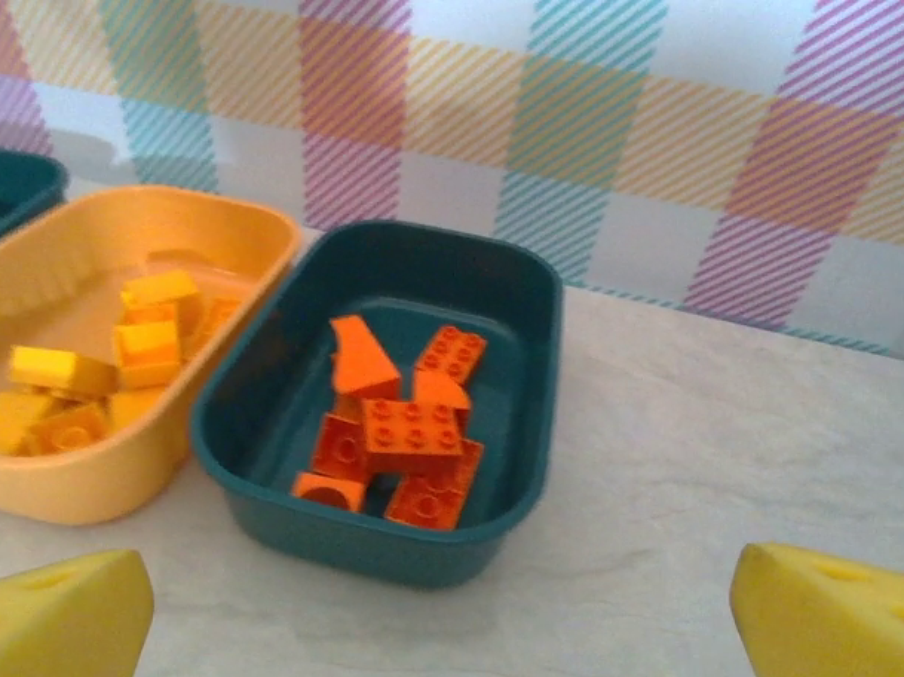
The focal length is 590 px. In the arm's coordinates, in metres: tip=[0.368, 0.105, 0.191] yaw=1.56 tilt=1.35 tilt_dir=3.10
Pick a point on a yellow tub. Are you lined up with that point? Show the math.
Yellow tub: at (43, 288)
Going straight down, the gripper lands: below the image
Error right in the image ≈ -0.237 m
Error up in the image ≈ 0.266 m
Image right, in the arm's axes = (cos(yaw), sin(yaw)) = (cos(1.56), sin(1.56)) = (0.011, 1.000)
Image up, in the arm's axes = (-sin(yaw), cos(yaw)) = (-1.000, 0.011)
Move = error right × image right + error up × image up = -0.237 × (0.011, 1.000) + 0.266 × (-1.000, 0.011) = (-0.269, -0.234) m
Target = tip + move = (0.368, 0.105) + (-0.269, -0.234) = (0.099, -0.129) m
Distance to move = √((-0.269)² + (-0.234)²) = 0.357 m
Lined up (within 0.02 m)? 0.357 ≥ 0.02, so no
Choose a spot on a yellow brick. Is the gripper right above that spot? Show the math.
Yellow brick: at (76, 377)
Going straight down, the gripper lands: below the image
Error right in the image ≈ -0.175 m
Error up in the image ≈ 0.179 m
Image right, in the arm's axes = (cos(yaw), sin(yaw)) = (cos(1.56), sin(1.56)) = (0.011, 1.000)
Image up, in the arm's axes = (-sin(yaw), cos(yaw)) = (-1.000, 0.011)
Move = error right × image right + error up × image up = -0.175 × (0.011, 1.000) + 0.179 × (-1.000, 0.011) = (-0.181, -0.173) m
Target = tip + move = (0.368, 0.105) + (-0.181, -0.173) = (0.187, -0.068) m
Distance to move = √((-0.181)² + (-0.173)²) = 0.250 m
Lined up (within 0.02 m)? 0.250 ≥ 0.02, so no
